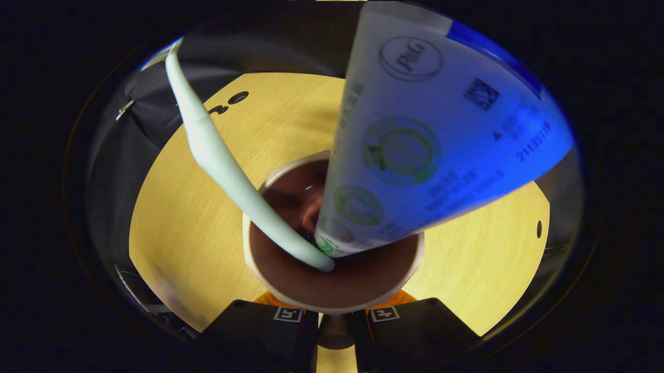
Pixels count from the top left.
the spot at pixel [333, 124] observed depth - 240 mm
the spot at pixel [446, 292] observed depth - 148 mm
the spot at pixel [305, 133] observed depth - 234 mm
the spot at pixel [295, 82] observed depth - 290 mm
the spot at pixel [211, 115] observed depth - 270 mm
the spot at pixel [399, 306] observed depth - 64 mm
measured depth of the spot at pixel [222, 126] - 253 mm
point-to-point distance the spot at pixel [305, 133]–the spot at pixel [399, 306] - 251 mm
